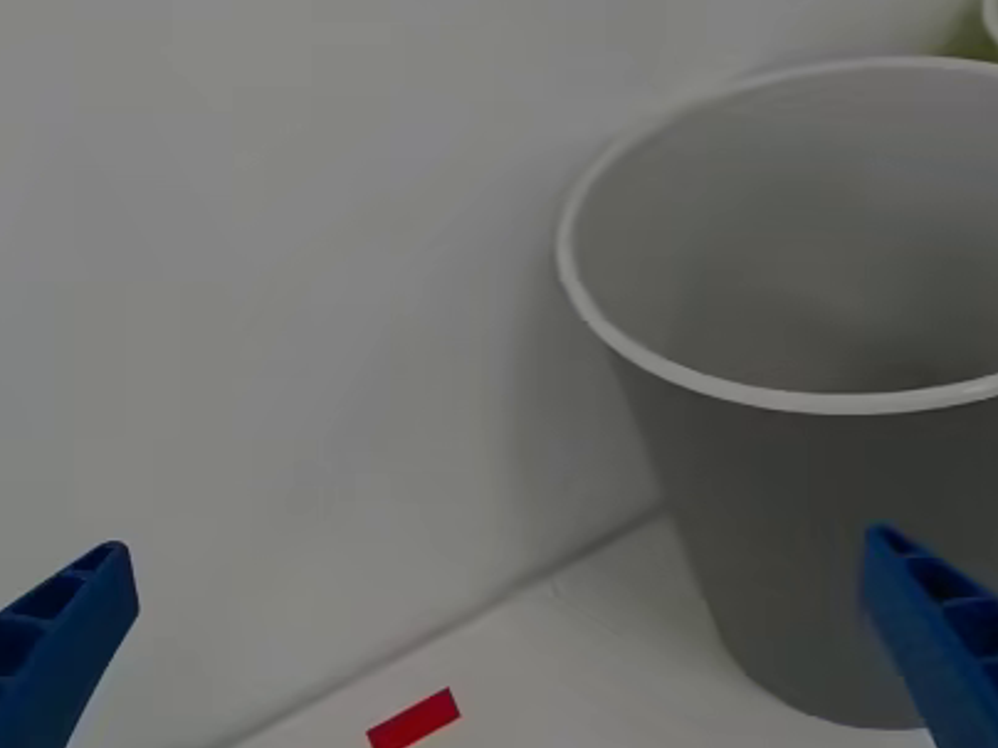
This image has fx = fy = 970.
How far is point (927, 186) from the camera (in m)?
0.423
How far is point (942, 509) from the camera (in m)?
0.310
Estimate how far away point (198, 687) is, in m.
0.476
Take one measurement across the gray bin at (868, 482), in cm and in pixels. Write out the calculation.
Real size ≈ 28.6 cm
Edge pixels: (828, 67), (828, 719)
Apparent size = 719 − 67 = 652 px
